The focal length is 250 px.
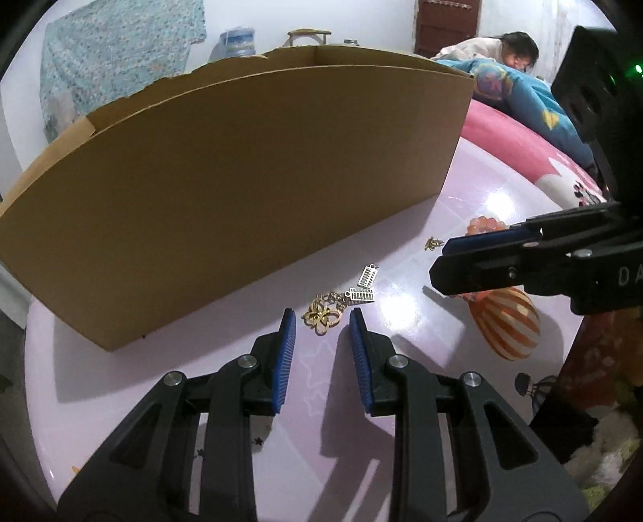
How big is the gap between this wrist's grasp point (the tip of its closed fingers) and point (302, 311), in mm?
13

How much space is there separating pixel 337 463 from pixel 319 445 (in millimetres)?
13

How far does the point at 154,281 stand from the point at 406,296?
0.14 metres

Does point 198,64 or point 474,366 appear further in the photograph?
point 198,64

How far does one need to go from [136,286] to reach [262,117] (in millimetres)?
93

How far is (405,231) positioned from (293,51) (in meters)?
0.25

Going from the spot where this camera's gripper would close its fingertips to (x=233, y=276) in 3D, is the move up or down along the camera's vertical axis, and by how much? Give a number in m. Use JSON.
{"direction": "up", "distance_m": 0.024}

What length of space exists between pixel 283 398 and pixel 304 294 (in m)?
0.07

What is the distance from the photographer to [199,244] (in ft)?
0.33

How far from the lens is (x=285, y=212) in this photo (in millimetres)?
118

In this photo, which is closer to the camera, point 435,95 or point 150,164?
point 150,164

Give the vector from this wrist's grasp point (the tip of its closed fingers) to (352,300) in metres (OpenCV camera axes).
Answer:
(0.017, -0.010, 0.008)

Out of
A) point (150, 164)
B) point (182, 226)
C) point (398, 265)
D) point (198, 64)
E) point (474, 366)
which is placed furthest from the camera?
point (198, 64)

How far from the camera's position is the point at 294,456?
8.4cm

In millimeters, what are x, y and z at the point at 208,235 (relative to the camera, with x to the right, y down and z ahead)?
(-50, -9, 100)

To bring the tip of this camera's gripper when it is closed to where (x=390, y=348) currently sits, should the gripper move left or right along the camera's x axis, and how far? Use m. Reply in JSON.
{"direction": "right", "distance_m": 0.026}

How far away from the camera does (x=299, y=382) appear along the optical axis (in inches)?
4.28

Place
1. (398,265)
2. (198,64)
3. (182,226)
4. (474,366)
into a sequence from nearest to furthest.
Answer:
1. (182,226)
2. (474,366)
3. (398,265)
4. (198,64)

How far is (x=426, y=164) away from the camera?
0.518 ft

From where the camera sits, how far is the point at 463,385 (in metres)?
0.06

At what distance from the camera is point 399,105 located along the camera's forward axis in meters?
0.10

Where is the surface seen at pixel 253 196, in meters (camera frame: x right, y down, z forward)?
(-0.030, -0.025, 0.100)

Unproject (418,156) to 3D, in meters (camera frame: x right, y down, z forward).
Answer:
(0.063, -0.066, 0.146)

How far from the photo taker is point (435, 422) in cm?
5.0

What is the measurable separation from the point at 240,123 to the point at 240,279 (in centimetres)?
8.7

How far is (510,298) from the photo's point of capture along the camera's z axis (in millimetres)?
134
